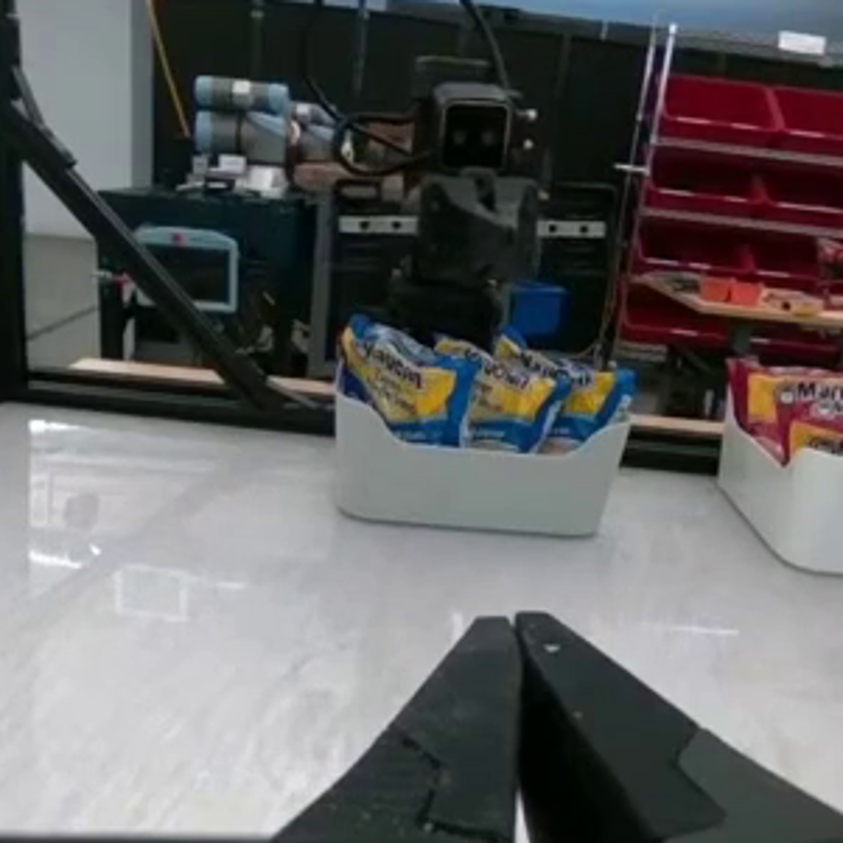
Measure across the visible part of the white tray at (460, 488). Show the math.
True size ≈ 17.9 cm
Opposite edges: (337, 456), (613, 483)
Apparent size = sqrt((613 - 337)^2 + (483 - 456)^2) = 277 px
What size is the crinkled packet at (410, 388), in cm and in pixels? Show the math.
True size ≈ 8.5 cm
Opposite edges: (343, 362), (468, 411)
Apparent size = sqrt((468 - 343)^2 + (411 - 362)^2) = 134 px
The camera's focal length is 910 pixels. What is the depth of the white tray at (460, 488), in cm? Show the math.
Depth = focal length * true size / apparent size = 910 * 17.9 / 277 = 58.8 cm
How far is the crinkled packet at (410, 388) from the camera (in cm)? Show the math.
Depth = focal length * true size / apparent size = 910 * 8.5 / 134 = 57.7 cm
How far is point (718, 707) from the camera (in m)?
0.424
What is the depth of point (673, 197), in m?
4.170
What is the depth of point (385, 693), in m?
0.408
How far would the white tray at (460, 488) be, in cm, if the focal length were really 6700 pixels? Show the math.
Depth = focal length * true size / apparent size = 6700 * 17.9 / 277 = 433.0 cm
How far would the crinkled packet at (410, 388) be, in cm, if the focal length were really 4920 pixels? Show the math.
Depth = focal length * true size / apparent size = 4920 * 8.5 / 134 = 312.1 cm
